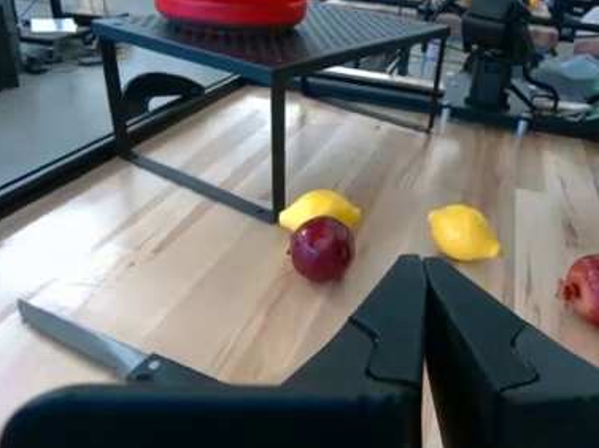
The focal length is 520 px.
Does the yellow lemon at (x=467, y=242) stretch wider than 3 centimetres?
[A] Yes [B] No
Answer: A
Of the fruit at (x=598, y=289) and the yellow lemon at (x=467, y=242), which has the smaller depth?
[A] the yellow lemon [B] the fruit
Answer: B
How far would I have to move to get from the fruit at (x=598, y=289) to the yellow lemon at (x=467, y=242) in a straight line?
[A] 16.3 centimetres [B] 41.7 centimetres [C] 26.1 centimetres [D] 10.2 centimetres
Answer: D
